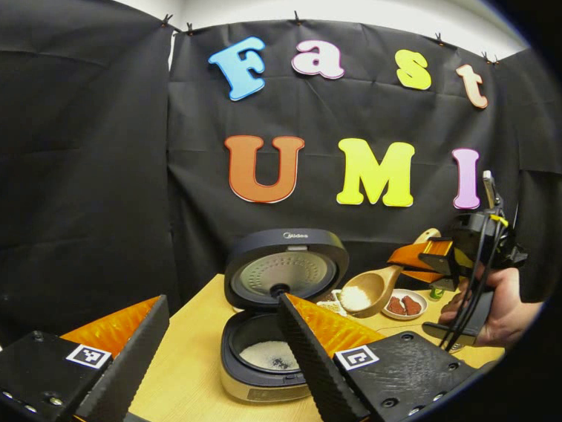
the rice cooker at [263, 373] compared to the spot at pixel [178, 227], nearer: rice cooker at [263, 373]
the spot at pixel [105, 266] z distance from camera (centimetres): 63.3
depth at the spot at pixel [203, 325] (centimetres): 52.7
viewer distance to the spot at pixel [103, 246] (centimetres): 62.3
the spot at pixel [227, 85] distance from lens (centimetres): 86.3
